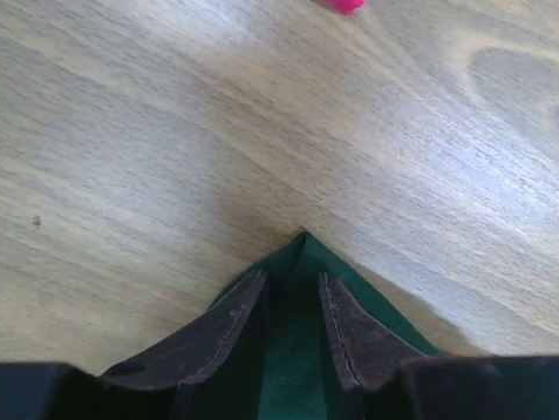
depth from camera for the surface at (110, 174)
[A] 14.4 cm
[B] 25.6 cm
A
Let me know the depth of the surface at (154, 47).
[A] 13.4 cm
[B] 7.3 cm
A
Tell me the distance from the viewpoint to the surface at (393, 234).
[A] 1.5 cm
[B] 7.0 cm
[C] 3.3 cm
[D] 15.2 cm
D
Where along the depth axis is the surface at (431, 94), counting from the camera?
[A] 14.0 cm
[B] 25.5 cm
A
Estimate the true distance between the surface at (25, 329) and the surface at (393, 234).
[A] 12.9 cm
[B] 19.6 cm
A
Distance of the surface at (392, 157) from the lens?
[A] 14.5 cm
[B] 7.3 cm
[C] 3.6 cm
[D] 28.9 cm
A
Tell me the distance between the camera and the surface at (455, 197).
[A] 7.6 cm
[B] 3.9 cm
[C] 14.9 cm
C
